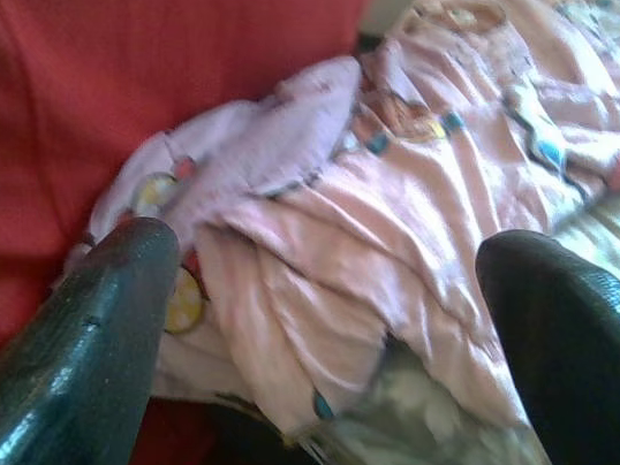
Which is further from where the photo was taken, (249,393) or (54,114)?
(249,393)

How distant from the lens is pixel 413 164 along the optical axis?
0.495 metres

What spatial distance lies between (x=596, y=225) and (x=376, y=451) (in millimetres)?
350

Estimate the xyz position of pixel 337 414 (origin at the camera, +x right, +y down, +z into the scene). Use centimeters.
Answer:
(2.3, 15.3, 39.4)

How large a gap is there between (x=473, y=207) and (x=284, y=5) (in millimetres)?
323

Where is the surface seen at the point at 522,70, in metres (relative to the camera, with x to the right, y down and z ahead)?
(0.344, -0.262, 0.755)

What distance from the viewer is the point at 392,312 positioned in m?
0.389

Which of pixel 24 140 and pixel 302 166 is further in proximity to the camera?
pixel 302 166

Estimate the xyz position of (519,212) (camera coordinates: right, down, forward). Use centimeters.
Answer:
(21.0, -2.0, 47.3)

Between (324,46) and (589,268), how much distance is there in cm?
69.2

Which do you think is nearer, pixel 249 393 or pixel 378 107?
pixel 249 393

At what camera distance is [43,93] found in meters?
0.323

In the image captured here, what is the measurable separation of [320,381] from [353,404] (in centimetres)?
4.0

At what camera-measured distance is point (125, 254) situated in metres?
0.079

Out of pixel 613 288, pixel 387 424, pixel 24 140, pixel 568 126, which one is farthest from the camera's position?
pixel 568 126

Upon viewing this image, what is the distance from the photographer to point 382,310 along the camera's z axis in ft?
1.271

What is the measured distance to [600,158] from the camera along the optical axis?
53.8 centimetres

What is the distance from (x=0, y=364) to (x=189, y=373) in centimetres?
41.4

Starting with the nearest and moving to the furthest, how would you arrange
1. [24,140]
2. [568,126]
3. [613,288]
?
[613,288] → [24,140] → [568,126]

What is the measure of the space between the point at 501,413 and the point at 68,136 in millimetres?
412

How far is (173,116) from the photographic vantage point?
20.56 inches

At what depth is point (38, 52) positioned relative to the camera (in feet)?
0.992

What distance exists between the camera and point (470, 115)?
571 mm
